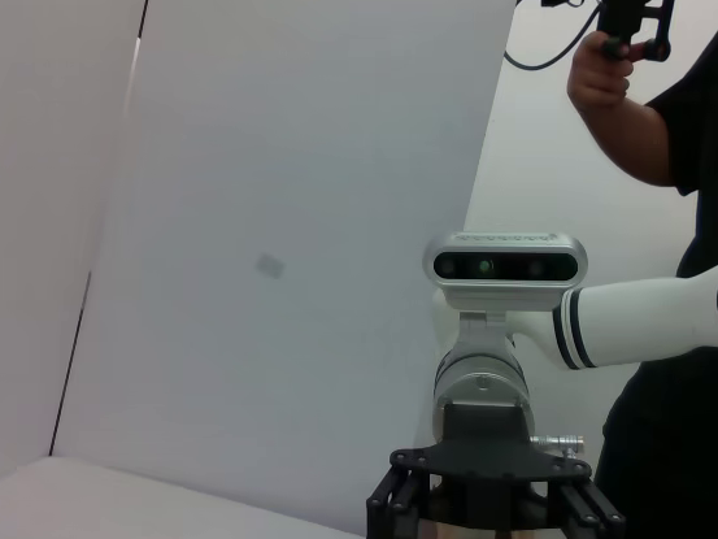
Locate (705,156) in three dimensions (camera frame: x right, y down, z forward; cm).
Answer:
(40.1, -13.1, 93.8)

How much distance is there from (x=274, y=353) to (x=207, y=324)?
8.5 centimetres

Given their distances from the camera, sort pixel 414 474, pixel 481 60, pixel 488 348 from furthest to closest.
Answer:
1. pixel 481 60
2. pixel 488 348
3. pixel 414 474

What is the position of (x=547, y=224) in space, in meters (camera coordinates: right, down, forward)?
(0.469, -0.113, 1.994)

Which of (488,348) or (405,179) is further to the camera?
(405,179)

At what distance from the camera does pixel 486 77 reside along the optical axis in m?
0.88

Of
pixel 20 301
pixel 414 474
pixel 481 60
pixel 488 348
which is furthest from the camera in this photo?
pixel 481 60

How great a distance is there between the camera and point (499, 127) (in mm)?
2016

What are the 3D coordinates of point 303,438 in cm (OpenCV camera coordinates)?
(-6.3, 19.2, 89.2)

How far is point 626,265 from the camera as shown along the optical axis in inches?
77.95

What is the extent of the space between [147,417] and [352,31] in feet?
1.63

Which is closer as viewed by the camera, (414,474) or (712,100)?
(414,474)

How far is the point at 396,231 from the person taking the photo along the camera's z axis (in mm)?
886

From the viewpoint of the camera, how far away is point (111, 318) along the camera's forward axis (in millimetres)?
910

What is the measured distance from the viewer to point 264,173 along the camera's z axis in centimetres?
90.0

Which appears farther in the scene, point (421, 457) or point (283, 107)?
point (283, 107)

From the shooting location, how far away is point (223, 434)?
899mm

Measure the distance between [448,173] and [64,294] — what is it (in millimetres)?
443

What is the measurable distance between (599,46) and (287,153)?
35.7 centimetres

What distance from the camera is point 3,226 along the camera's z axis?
718 millimetres

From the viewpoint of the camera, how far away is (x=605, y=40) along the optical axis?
33.91 inches

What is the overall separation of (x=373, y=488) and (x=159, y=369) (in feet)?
0.92

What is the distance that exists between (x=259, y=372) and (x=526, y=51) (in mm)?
1395
